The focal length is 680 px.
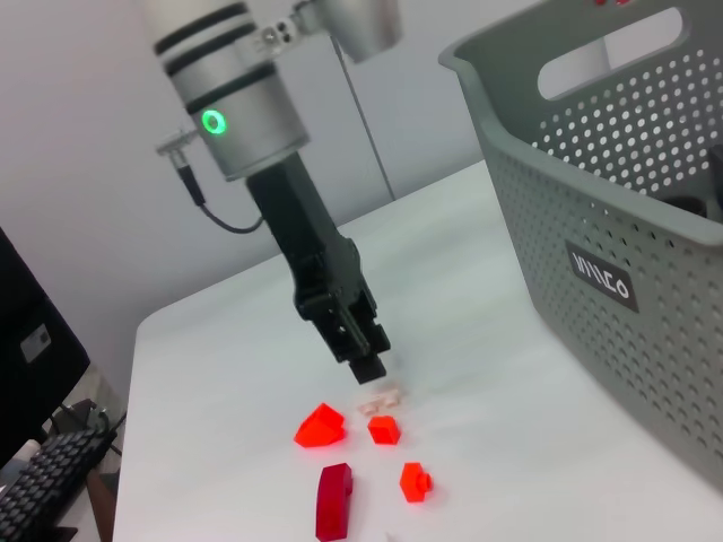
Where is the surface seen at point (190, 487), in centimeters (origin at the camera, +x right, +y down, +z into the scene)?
(-12.1, 14.6, 46.9)

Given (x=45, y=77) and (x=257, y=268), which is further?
(x=257, y=268)

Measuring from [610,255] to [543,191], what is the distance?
54 mm

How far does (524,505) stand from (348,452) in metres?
0.126

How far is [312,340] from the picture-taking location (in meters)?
0.574

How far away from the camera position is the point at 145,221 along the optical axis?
2.418 ft

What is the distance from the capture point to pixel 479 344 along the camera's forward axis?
48.4 centimetres

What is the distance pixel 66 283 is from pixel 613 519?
620 mm

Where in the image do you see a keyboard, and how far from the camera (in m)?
(45,486), 0.882 m

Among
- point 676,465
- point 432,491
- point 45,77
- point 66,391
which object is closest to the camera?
point 676,465

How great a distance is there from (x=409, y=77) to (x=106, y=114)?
31.0 cm

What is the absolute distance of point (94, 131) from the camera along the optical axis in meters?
0.687

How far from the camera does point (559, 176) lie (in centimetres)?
30.2

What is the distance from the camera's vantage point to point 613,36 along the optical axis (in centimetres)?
74.8

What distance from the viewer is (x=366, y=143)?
75.1 cm

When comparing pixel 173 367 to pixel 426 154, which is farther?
pixel 426 154

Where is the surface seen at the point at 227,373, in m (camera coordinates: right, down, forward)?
(-0.119, 0.084, 0.580)

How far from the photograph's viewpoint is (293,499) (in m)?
0.422
